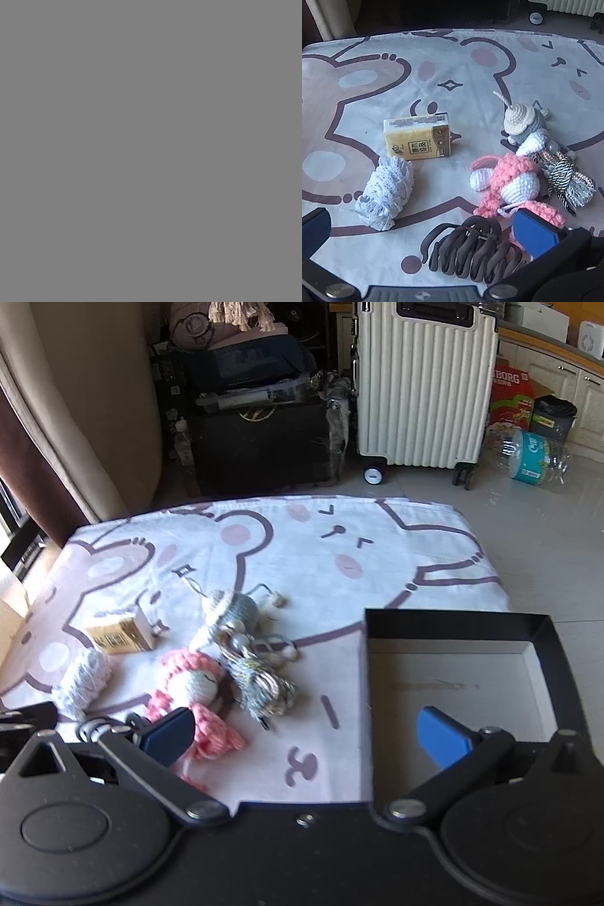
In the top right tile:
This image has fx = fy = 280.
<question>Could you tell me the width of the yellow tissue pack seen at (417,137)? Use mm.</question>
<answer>73 mm</answer>
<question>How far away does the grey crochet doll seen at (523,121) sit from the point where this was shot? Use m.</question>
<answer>0.311 m</answer>
